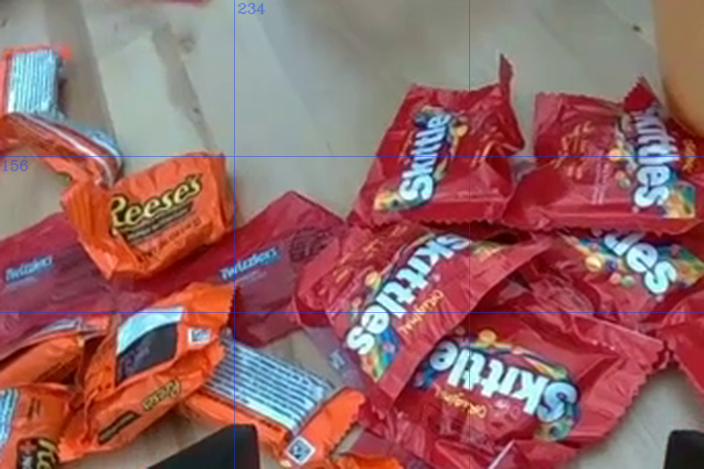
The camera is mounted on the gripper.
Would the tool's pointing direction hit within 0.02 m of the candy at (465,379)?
no
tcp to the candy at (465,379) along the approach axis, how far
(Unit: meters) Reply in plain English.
About 0.099 m.
